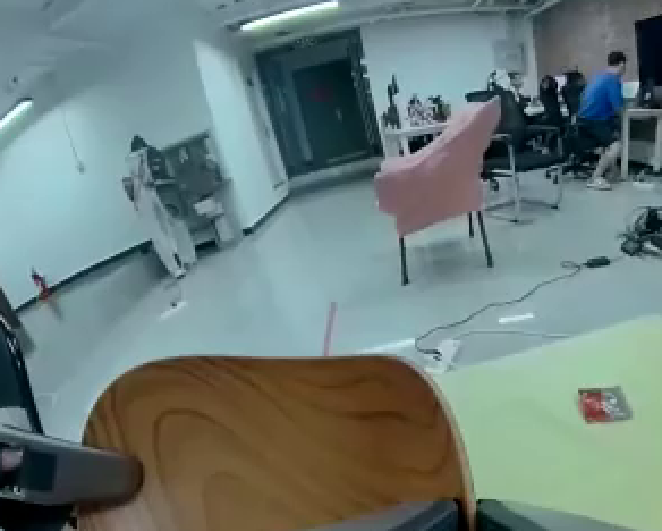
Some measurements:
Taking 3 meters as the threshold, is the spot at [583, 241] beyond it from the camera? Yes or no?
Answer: No.
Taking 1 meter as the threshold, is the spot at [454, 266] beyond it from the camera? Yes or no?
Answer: Yes.
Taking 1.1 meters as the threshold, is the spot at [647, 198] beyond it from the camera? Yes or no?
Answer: Yes.
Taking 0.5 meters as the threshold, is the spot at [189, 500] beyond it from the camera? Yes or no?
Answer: No.
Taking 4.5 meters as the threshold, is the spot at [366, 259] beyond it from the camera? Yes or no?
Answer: No.
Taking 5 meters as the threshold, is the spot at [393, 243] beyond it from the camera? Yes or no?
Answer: No.
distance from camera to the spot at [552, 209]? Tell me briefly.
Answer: It's roughly 2.28 meters from the lens.
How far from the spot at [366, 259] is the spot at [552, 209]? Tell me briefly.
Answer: Close to 1.48 meters.
